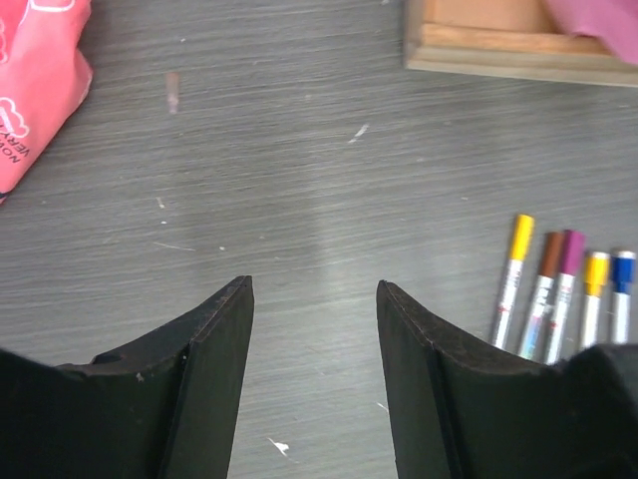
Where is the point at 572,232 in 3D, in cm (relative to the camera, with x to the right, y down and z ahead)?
(23.3, -0.8, 35.6)

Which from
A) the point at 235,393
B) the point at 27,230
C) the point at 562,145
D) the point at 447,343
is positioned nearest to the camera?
the point at 447,343

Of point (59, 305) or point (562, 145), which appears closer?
point (59, 305)

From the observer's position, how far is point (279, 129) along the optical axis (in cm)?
34.7

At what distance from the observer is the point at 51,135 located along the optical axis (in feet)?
1.04

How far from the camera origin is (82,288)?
0.34 metres

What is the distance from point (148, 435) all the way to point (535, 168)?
1.278 ft

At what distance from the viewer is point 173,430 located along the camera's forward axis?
6.8 cm

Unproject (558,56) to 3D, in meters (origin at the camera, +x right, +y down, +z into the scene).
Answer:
(0.194, -0.149, 0.313)

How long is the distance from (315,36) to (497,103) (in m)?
0.18

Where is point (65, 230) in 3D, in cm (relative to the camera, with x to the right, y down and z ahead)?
(-22.2, -1.0, 33.8)

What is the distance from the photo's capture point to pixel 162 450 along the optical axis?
69 millimetres

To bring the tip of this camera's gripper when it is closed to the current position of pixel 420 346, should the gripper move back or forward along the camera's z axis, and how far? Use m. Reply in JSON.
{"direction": "back", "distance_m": 0.064}

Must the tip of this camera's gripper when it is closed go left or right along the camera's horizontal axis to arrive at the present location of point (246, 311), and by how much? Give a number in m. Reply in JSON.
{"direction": "left", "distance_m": 0.022}

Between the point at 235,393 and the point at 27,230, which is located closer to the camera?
the point at 235,393

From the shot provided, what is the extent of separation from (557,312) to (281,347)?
10.06 inches

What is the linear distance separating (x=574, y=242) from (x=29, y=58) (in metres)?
0.46

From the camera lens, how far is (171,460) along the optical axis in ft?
0.24

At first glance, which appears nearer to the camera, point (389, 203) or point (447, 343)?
point (447, 343)

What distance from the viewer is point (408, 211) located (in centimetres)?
35.5

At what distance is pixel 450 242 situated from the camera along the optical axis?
35.8 cm

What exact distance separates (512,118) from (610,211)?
0.13 meters

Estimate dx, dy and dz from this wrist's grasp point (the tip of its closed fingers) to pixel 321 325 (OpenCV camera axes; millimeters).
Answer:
(4, 59, 203)

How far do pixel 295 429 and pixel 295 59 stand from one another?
0.33m

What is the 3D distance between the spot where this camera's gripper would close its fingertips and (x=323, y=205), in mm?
207

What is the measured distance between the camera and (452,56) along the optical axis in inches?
12.68

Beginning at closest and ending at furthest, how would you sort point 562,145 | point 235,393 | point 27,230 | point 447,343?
point 447,343 → point 235,393 → point 27,230 → point 562,145
